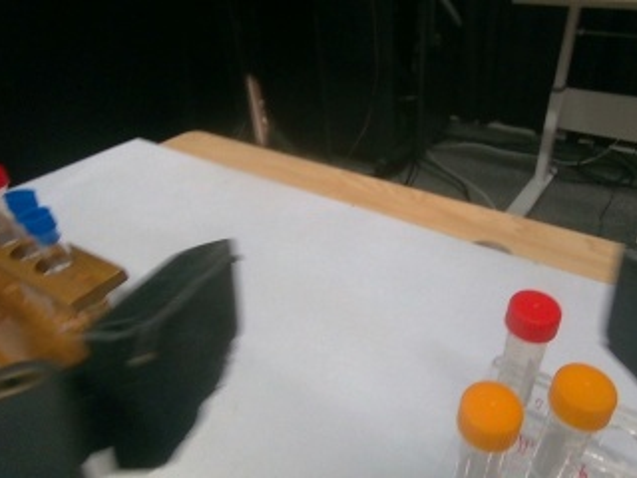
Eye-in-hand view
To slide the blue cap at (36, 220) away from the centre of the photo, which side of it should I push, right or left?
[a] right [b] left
a
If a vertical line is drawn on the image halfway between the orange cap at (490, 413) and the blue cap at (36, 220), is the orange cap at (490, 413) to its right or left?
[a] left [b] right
b
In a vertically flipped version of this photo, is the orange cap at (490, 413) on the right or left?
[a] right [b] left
a
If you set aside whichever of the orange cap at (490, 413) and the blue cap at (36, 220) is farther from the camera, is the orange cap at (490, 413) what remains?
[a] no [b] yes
b
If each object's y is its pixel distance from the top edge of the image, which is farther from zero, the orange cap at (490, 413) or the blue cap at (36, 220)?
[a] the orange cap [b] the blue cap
a
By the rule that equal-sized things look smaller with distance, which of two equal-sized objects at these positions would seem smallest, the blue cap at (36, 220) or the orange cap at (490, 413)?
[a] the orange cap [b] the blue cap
b
